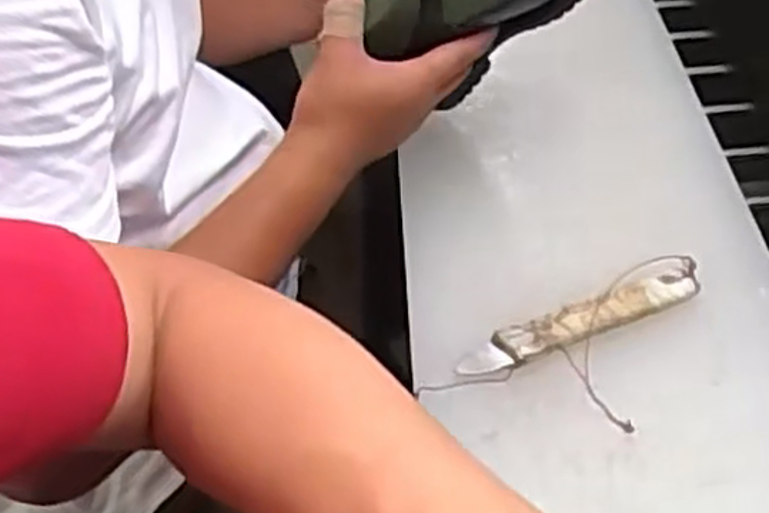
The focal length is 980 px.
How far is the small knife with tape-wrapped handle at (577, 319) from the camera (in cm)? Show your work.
Edges: (456, 369), (697, 269)
True size: about 16.1 cm
Size in the image = sqrt((697 - 456)^2 + (369 - 269)^2) = 261 px
Distance = focal length * true size / size in the image = 980 * 16.1 / 261 = 60.5 cm
